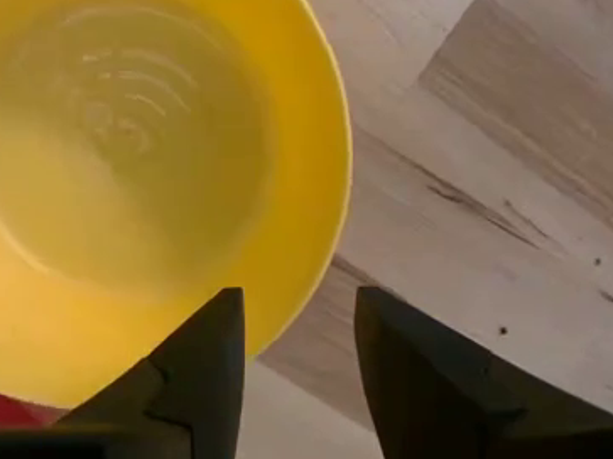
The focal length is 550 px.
1. How far from the point at 152,103 is the point at 37,54?
A. 1.4 in
B. 0.7 in
A
2. How far from the point at 402,421 is the point at 504,105?
A. 47.9 in
B. 5.0 in
C. 22.6 in
D. 10.6 in
B
3. How far from the point at 321,380 is the point at 492,277?
A. 1.0 in
B. 1.6 in
C. 2.7 in
C
4. Say whether the point at 37,54 sits closer to the lens than the point at 321,380 does.
A. No
B. Yes
B
